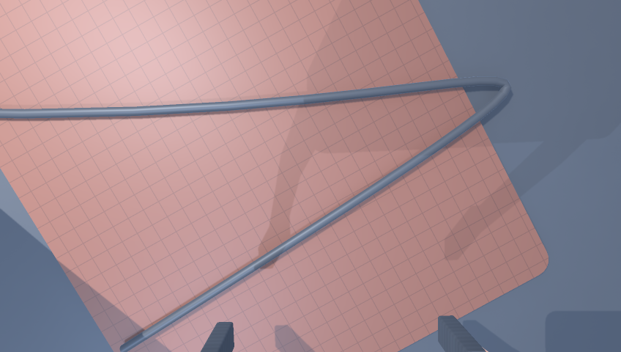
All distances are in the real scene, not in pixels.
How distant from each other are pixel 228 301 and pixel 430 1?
239 mm

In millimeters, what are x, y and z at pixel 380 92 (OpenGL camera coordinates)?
(44, 53, -185)

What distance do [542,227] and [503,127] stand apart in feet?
0.241

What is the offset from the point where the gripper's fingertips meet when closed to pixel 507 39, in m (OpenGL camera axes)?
(0.117, 0.173, -0.037)

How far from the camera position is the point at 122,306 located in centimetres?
19.6

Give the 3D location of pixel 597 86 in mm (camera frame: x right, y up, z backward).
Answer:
(192, 59, -195)

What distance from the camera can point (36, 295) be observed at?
0.198m

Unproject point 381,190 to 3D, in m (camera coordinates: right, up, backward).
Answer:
(0.047, -0.009, -0.195)

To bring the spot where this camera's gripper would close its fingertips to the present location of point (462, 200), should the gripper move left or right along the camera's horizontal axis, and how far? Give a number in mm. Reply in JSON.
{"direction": "right", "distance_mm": 88}

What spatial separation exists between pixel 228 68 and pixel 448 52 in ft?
0.473

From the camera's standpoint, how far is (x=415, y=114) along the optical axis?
192 mm

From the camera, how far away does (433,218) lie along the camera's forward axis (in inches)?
7.72

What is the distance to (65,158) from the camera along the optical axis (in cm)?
19.1

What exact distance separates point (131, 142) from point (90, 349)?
0.145m

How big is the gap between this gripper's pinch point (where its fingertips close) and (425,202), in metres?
0.099

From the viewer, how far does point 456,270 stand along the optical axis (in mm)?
198

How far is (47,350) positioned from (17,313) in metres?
0.032

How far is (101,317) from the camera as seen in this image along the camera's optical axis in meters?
0.197

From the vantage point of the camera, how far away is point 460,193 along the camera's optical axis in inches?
7.69

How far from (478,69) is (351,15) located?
91 millimetres

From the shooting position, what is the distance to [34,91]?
7.40 inches
